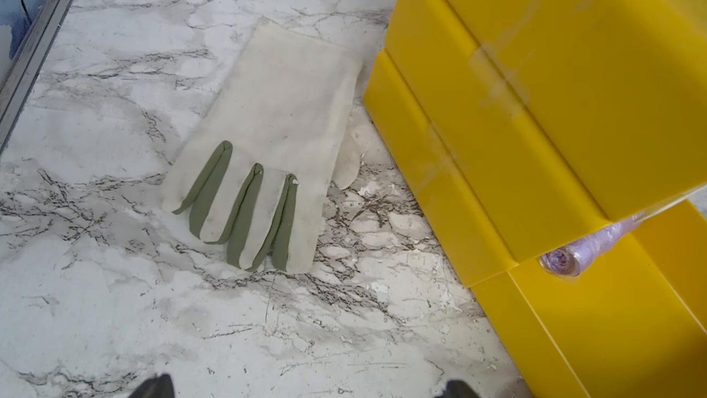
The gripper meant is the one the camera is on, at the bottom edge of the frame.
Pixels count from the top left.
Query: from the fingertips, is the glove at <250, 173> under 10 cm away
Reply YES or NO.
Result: NO
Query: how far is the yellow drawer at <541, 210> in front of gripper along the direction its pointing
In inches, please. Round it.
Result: That'd be 5 in.
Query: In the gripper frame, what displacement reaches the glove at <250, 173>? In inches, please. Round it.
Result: Shift 2 in left, 2 in down and 9 in forward.
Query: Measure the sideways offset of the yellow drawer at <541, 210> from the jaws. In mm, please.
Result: Looks like 142 mm right.
